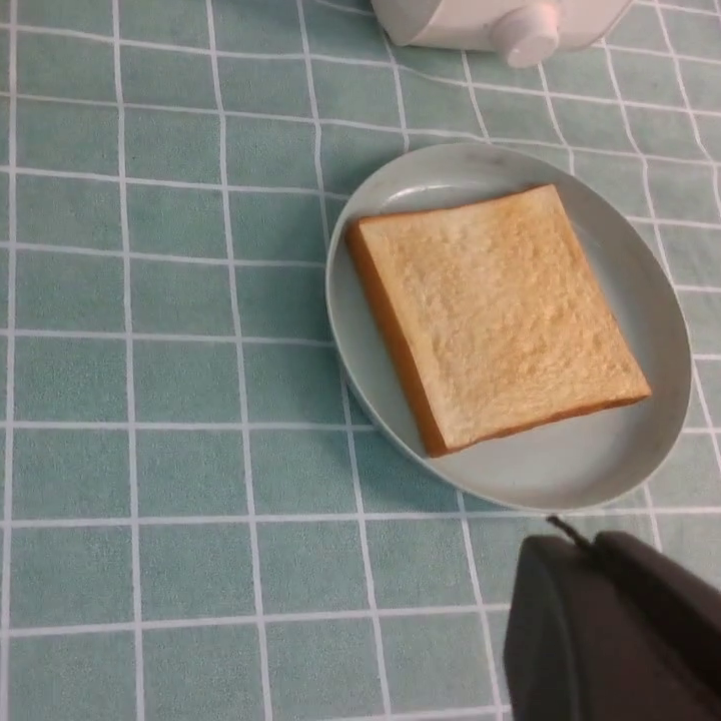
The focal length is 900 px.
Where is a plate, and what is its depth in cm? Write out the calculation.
Location: (565, 467)
Edges: (340, 216), (675, 439)
Span in the image = √((675 - 340)² + (439 - 216)²) = 402 px
Physical span ≈ 18.6 cm
Distance = focal length · physical span / span in the image = 900 · 18.6 / 402 = 41.6 cm
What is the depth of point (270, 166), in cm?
43.0
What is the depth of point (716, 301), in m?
0.502
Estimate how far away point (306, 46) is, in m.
0.467
